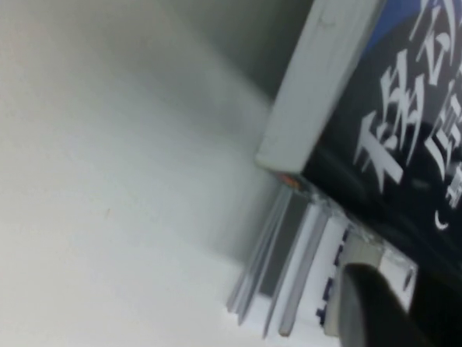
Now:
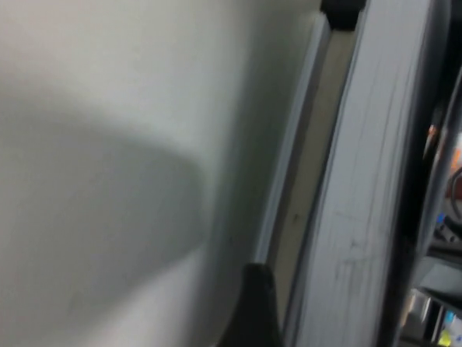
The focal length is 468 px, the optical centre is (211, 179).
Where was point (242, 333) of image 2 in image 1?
on the gripper
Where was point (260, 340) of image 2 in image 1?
on the gripper
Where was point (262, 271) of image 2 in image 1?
on the gripper
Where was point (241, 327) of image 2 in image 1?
on the gripper
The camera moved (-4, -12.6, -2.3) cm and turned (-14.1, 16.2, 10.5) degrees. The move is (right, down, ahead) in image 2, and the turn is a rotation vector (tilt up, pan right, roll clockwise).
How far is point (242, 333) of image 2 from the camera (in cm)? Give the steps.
Same point in image 1: it moves with the camera, so can't triangulate
Depth by eye ≈ 7.8 cm
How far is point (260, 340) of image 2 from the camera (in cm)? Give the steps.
Same point in image 1: it moves with the camera, so can't triangulate
Depth by eye ≈ 7.5 cm
